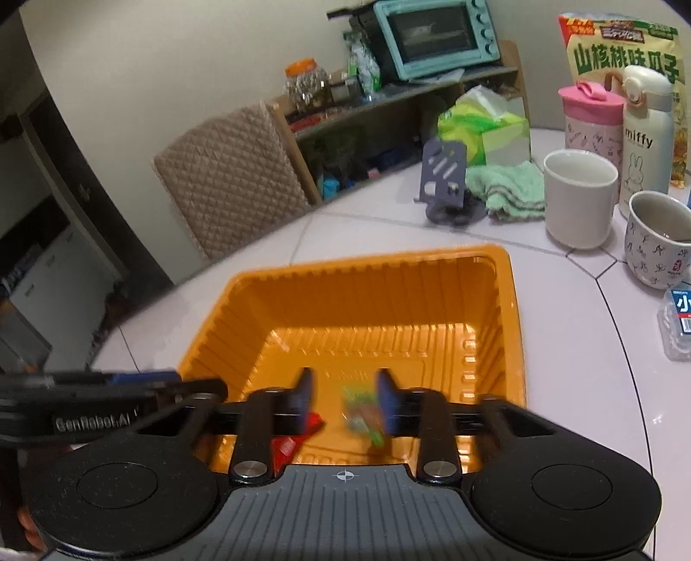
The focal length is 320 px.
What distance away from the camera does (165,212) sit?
3.883ft

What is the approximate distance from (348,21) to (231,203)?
2.792 ft

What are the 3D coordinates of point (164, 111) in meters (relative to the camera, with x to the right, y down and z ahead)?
(-0.694, -0.713, 0.937)

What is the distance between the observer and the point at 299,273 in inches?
11.88

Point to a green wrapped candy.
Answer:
(360, 414)

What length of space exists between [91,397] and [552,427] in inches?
6.04

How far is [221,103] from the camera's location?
3.255 ft

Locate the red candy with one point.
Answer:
(298, 442)

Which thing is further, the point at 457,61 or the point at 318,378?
the point at 457,61

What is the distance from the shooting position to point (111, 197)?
3.430 feet

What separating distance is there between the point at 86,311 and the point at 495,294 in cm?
287.3

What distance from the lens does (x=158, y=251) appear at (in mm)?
1273

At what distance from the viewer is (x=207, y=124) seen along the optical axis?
87.0 centimetres

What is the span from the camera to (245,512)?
0.044 meters

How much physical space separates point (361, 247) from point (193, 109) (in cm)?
104.4

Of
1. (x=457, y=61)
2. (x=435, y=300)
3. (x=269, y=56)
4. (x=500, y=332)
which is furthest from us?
(x=269, y=56)

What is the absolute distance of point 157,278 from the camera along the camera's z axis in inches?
92.20

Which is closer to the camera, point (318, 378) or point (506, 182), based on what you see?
point (318, 378)

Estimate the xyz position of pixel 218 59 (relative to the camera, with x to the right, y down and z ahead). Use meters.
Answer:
(-0.472, -0.885, 0.881)
